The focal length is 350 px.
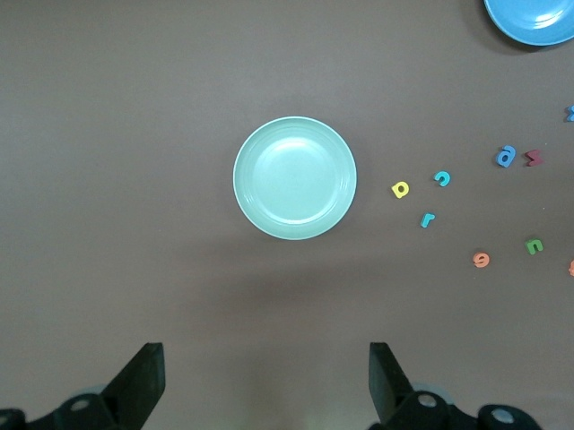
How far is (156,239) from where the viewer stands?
59.9 centimetres

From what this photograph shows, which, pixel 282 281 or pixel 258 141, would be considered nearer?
pixel 258 141

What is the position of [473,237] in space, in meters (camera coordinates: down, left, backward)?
(0.033, -0.319, -0.602)

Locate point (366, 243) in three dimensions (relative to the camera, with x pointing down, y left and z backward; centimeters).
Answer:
(4.2, -13.3, -60.3)

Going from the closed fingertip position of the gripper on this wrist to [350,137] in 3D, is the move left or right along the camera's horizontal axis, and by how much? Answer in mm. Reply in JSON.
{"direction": "right", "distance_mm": 109}

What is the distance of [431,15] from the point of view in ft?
1.753

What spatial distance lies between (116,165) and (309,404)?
1.834ft

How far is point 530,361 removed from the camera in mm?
647

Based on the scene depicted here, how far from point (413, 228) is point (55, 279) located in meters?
0.638

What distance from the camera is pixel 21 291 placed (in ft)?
2.023

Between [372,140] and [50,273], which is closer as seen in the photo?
[372,140]

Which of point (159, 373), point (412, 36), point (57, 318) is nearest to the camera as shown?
point (159, 373)

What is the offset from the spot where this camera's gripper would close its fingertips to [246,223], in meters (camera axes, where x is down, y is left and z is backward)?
(-0.054, 0.064, -0.431)

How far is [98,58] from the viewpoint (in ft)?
1.786

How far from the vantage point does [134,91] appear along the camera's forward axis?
55.4cm

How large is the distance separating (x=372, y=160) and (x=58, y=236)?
0.554m

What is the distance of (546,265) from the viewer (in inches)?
24.09

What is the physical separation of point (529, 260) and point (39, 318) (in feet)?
2.912

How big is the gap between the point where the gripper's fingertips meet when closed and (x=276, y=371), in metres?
0.532

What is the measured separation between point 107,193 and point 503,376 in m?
0.795

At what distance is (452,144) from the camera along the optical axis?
57.2 centimetres

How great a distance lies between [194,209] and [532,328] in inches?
25.54

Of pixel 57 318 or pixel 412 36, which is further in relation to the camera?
pixel 57 318

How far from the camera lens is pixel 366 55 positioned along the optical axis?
546 millimetres

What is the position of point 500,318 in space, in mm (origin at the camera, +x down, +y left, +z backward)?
(182, -385, -631)

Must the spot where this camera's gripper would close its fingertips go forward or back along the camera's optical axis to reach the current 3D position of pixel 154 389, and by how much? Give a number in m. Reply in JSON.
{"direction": "back", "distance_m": 0.024}

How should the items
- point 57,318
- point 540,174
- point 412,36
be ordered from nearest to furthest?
point 412,36
point 540,174
point 57,318
